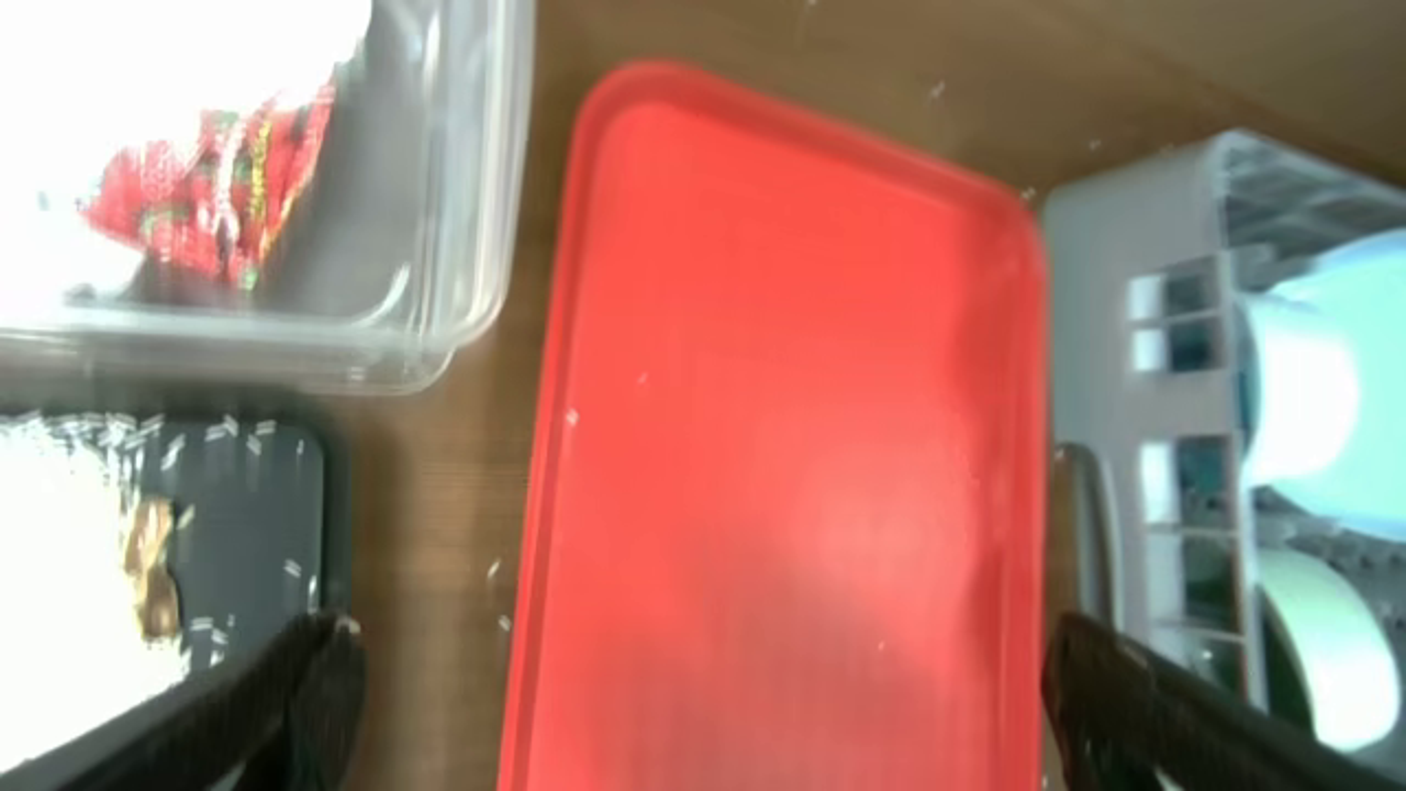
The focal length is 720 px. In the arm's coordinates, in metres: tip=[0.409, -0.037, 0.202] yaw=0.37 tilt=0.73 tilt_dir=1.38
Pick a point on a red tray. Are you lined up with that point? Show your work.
Red tray: at (778, 638)
Where the gripper would land if it went straight down: (473, 547)
Gap right in the image ≈ 0.143 m
Gap up in the image ≈ -0.046 m
Image right, in the arm's axes = (cos(yaw), sin(yaw)) = (cos(0.37), sin(0.37)) = (0.932, 0.362)
Image up, in the arm's axes = (-sin(yaw), cos(yaw)) = (-0.362, 0.932)
Move = gap right × image right + gap up × image up = 0.143 × (0.932, 0.362) + (-0.046) × (-0.362, 0.932) = (0.150, 0.009) m
New position = tip + move = (0.409, -0.037) + (0.150, 0.009) = (0.559, -0.028) m
Length of the move = √(0.150² + 0.009²) = 0.150 m
Lined up (within 0.02 m)? 0.150 ≥ 0.02, so no
